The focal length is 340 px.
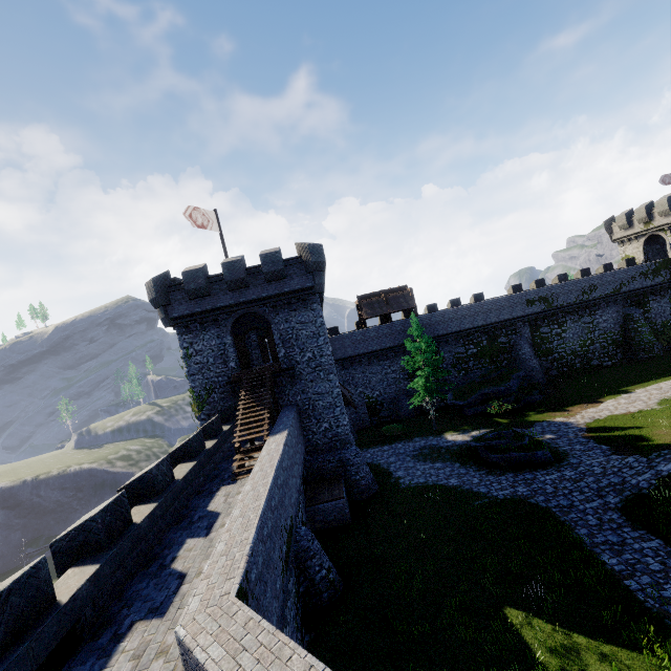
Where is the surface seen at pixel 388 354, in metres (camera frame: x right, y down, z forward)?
(5.89, 2.16, 37.34)

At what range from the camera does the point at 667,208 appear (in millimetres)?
37219

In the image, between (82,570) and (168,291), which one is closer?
(82,570)

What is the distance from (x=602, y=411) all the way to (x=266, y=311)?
26.9 metres

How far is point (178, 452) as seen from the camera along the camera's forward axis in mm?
15570

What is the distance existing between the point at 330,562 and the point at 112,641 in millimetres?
9769

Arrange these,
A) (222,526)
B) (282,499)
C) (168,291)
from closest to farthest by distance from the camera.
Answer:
(222,526) < (282,499) < (168,291)

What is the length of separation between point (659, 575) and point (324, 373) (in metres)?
17.5

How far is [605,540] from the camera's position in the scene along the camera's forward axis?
13.8 meters

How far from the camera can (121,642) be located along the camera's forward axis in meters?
7.19

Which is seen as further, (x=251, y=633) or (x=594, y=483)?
(x=594, y=483)

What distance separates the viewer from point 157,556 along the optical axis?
1014 cm

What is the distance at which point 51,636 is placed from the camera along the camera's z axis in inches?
267

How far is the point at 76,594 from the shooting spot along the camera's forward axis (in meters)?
7.52

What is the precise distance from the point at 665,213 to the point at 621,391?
2383 cm

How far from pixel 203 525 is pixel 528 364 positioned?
36.2 m

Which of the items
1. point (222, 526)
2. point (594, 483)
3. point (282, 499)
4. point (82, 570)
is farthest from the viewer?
point (594, 483)

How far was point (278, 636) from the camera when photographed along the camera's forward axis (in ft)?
17.1

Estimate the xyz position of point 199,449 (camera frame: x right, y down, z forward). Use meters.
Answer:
(-6.54, 5.48, 16.16)

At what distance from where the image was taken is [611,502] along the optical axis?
1559 centimetres

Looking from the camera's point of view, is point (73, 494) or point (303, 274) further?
point (73, 494)

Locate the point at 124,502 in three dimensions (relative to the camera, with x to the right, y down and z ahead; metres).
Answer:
(-6.41, 5.08, 10.19)

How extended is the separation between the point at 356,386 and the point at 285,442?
890 inches
